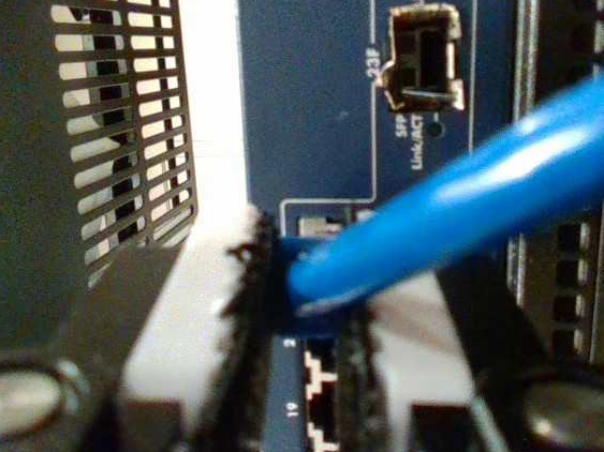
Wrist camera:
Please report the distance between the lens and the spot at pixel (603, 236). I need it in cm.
Approximately 9.5 cm.
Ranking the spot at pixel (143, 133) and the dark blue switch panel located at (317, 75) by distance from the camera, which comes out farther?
The more distant is the spot at pixel (143, 133).
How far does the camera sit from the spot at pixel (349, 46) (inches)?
Approximately 4.0 in.
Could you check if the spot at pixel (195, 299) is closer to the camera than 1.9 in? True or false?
False.
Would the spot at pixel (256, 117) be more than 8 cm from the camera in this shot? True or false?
True.
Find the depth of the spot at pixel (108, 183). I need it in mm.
It's 377 mm away.
